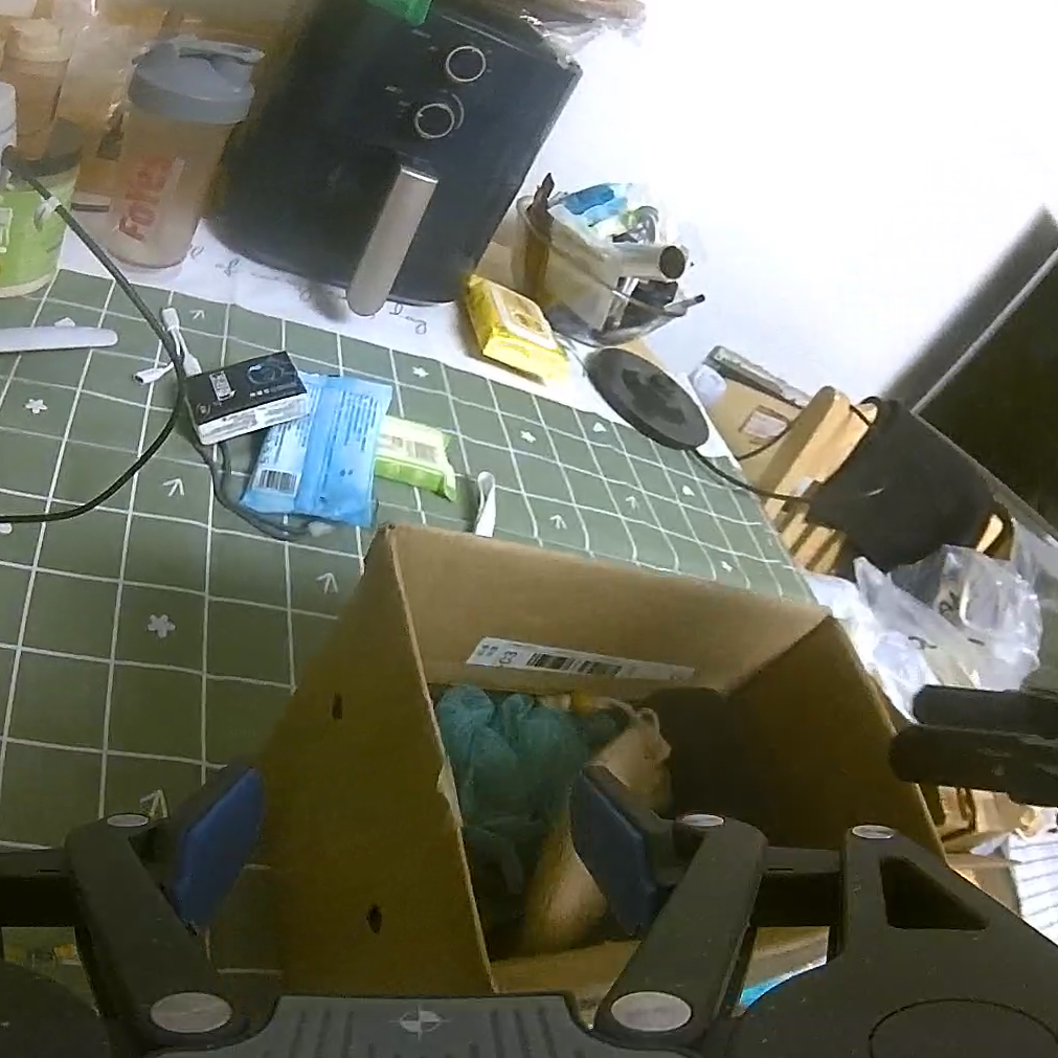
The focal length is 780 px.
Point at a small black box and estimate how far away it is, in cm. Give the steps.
Pixel: (248, 394)
Edges: (189, 415), (303, 383)
Size in pixels = sqrt((303 - 189)^2 + (415 - 383)^2) = 118 px
True size: about 7.4 cm
Depth = focal length * true size / size in pixels = 780 * 7.4 / 118 = 48.9 cm
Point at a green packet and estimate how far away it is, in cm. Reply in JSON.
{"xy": [415, 446], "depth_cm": 53.9}
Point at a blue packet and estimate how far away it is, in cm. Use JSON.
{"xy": [321, 441], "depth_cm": 48.8}
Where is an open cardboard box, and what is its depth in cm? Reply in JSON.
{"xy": [363, 744], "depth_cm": 25.0}
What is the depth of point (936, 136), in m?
0.830
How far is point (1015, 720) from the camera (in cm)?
25.0
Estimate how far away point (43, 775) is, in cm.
31.4
